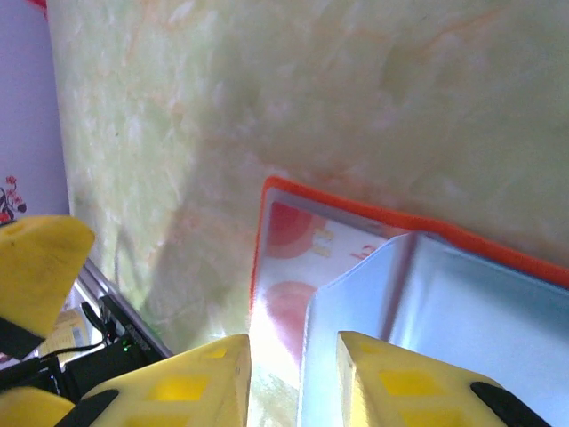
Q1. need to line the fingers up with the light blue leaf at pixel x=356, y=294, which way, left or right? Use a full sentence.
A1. To reach the light blue leaf at pixel x=356, y=294, the hand has to go right.

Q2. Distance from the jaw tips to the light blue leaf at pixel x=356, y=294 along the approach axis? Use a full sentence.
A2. Moving straight along its axis, the tool tip reaches the level of the light blue leaf at pixel x=356, y=294 after 4.0 cm.

